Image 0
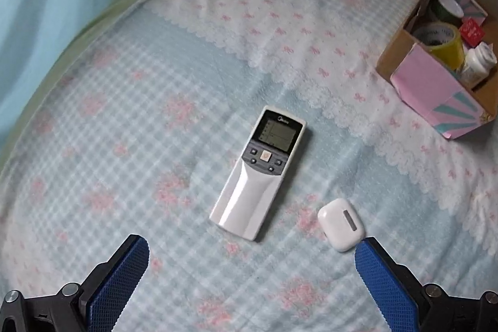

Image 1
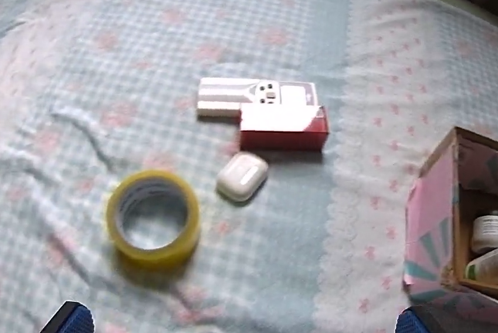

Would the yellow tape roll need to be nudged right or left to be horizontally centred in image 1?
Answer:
right
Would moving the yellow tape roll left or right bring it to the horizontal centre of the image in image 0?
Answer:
left
